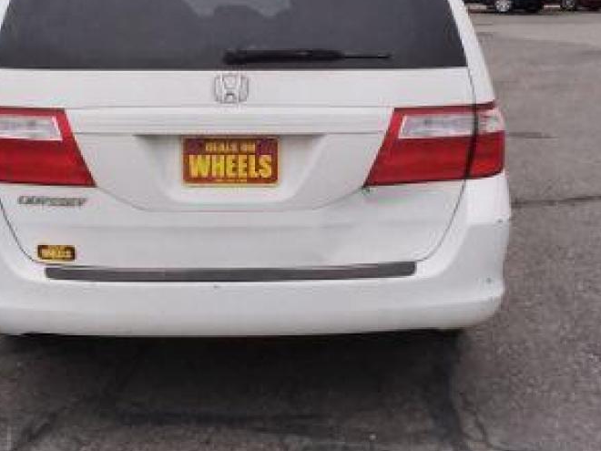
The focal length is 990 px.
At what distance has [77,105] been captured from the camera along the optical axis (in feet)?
10.2

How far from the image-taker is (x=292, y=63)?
317 centimetres

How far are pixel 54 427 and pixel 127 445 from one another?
304mm

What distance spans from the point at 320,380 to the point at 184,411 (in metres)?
0.58

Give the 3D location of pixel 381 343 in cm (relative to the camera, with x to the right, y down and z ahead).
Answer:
(34, 49, 430)

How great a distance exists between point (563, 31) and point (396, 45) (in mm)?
19846

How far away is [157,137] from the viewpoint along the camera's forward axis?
3.13m

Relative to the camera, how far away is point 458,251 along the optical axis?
3.36 meters

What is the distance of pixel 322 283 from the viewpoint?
325 centimetres

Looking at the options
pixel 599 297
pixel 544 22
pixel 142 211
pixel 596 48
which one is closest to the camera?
pixel 142 211

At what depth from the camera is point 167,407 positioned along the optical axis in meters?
3.69

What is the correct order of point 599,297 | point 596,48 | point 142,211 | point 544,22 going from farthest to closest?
point 544,22
point 596,48
point 599,297
point 142,211

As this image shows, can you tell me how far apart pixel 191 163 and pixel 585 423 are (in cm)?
171

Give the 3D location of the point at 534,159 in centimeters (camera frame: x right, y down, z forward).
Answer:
(192, -55, 824)

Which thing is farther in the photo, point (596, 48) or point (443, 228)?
point (596, 48)

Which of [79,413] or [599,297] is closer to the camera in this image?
[79,413]

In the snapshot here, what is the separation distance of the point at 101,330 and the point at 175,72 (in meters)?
0.88

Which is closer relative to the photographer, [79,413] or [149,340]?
[79,413]

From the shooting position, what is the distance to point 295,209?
321 centimetres

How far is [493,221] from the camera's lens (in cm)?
339

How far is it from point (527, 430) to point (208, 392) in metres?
1.17

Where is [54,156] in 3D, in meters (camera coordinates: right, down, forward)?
(-0.80, -0.22, 3.16)

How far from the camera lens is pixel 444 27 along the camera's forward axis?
3352 mm
